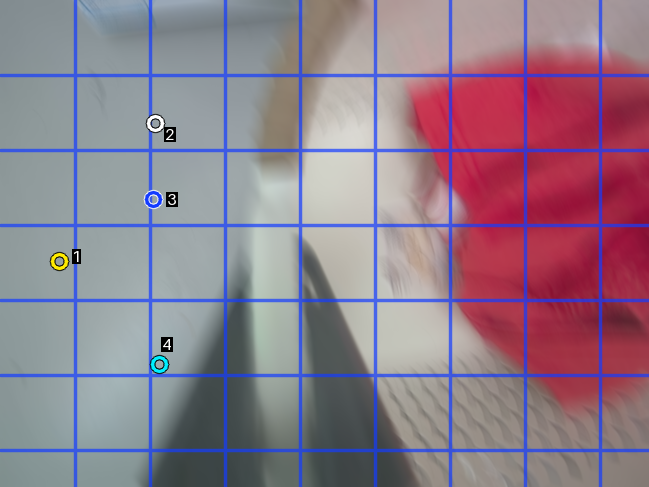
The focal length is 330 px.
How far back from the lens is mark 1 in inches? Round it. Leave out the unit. 16
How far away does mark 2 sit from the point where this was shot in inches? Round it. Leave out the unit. 17
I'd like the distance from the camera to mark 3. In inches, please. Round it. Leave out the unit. 17
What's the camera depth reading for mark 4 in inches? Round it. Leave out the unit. 17
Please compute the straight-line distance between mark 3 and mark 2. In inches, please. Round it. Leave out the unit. 4
